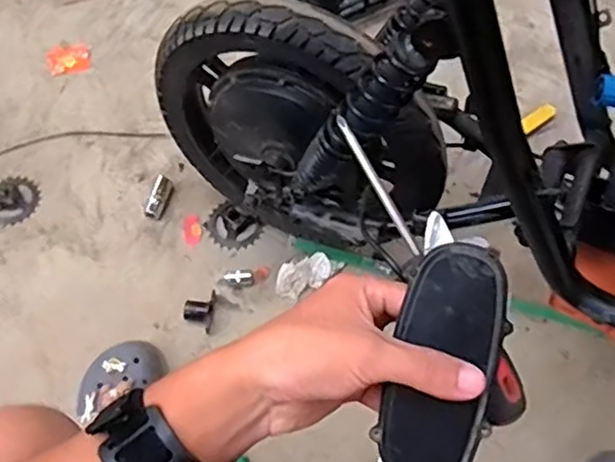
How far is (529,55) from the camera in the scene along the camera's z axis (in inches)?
46.73

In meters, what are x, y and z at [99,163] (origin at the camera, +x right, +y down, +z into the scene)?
(-0.338, -0.109, 1.027)

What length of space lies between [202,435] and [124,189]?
0.744 meters

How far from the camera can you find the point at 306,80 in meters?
0.706

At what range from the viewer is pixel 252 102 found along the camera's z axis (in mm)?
758

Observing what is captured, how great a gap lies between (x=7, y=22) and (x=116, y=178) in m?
0.419

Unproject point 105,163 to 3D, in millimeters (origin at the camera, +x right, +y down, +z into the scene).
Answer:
(-328, -109, 1027)

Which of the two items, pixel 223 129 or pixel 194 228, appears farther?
pixel 194 228

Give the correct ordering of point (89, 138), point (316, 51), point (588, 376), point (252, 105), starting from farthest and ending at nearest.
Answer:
point (89, 138) → point (588, 376) → point (252, 105) → point (316, 51)

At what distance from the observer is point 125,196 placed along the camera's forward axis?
1001 millimetres

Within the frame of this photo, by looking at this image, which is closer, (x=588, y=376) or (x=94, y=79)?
(x=588, y=376)

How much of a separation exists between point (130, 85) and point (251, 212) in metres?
0.330

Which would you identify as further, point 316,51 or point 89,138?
point 89,138

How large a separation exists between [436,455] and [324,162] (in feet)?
1.211

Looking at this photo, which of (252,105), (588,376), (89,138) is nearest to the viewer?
(252,105)

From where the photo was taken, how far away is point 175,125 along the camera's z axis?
2.808ft

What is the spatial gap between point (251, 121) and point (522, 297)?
473 millimetres

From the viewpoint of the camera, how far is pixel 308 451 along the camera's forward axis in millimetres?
842

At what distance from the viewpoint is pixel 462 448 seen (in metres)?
0.332

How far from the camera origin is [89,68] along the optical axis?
1123 mm

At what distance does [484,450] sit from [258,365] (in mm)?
609

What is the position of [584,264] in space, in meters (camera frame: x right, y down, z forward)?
(0.317, 0.038, 0.738)

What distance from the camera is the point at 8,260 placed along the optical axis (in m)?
0.947
